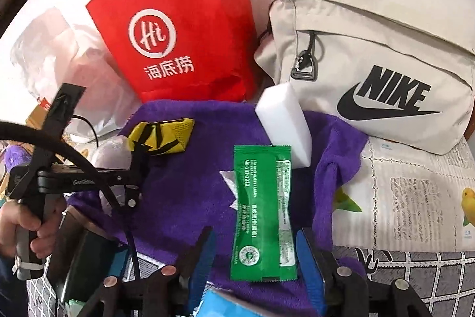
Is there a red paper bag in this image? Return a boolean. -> true
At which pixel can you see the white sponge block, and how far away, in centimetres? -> (285, 121), 17.6cm
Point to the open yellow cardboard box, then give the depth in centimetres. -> This image doesn't seem to have an open yellow cardboard box in it.
